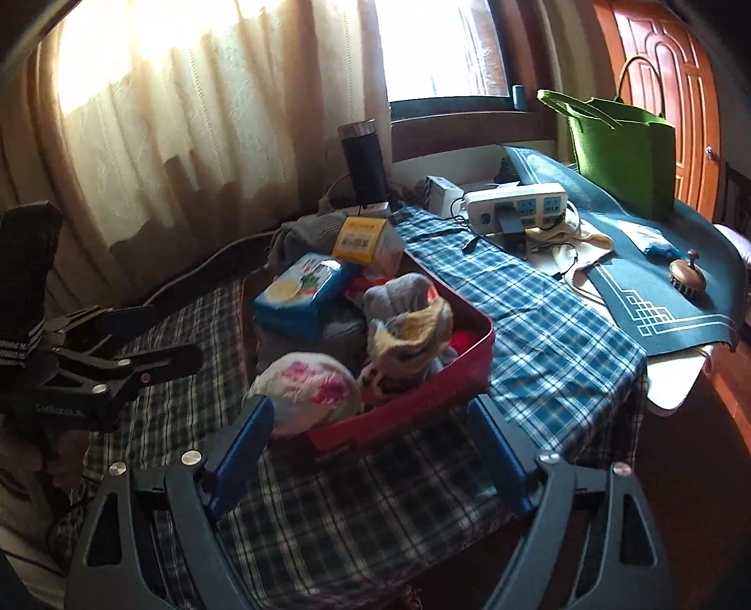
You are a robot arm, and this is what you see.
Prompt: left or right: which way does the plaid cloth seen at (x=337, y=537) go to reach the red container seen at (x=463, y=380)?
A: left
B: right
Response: B

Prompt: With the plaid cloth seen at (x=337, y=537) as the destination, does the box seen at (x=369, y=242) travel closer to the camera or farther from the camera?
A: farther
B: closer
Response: B

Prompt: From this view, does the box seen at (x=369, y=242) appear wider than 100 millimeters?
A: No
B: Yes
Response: A

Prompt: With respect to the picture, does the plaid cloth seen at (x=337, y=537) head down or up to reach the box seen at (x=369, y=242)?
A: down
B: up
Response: B

